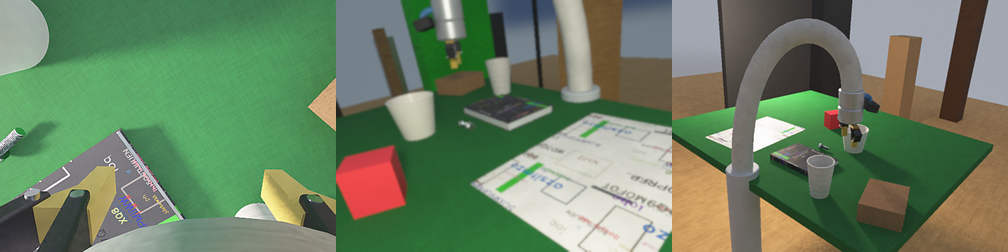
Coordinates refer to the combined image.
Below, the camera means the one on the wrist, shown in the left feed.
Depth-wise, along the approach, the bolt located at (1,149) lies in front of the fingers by 9 cm.
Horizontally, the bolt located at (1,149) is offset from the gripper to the left.
